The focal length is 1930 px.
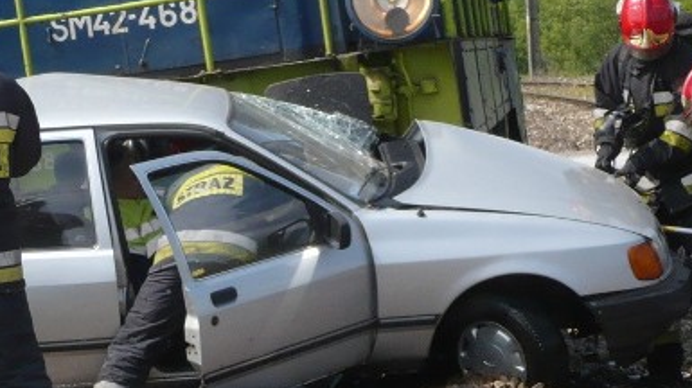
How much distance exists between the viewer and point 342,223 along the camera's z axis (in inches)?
307

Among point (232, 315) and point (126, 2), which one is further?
point (126, 2)

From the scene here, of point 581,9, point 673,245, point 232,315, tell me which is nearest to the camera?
point 232,315

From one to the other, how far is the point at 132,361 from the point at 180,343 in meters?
0.29

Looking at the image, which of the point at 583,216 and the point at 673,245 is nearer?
the point at 583,216

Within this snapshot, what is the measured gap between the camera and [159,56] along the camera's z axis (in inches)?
413

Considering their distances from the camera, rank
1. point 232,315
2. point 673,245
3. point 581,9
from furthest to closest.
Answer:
point 581,9
point 673,245
point 232,315

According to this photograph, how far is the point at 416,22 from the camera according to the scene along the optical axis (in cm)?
953

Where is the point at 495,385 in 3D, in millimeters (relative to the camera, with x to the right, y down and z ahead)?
(603, 774, 7811)

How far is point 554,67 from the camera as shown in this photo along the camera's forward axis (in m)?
78.6

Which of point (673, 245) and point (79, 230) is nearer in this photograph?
point (79, 230)

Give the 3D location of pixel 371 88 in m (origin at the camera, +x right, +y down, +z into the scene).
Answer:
(0.13, -0.54, 9.89)

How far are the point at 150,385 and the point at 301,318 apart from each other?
26.8 inches

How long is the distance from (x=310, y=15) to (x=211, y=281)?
3269mm

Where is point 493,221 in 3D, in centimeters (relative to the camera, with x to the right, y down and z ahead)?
(60, 11, 788)

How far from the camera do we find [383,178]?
8361mm

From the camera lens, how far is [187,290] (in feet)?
24.0

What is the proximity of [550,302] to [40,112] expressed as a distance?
89.4 inches

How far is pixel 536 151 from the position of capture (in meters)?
9.14

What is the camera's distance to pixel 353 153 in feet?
28.3

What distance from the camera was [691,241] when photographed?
31.3 ft

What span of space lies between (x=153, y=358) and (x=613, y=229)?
198 centimetres

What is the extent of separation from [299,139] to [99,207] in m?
1.11
